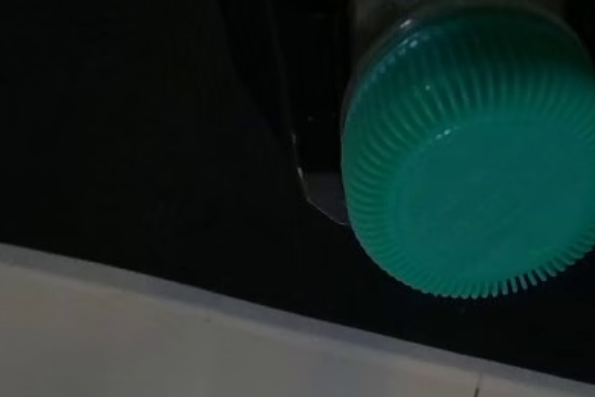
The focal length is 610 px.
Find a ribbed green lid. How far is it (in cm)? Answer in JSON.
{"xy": [488, 145], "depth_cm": 6.4}
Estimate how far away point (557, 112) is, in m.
0.062
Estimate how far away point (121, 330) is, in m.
0.625
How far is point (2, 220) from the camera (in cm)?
61.0
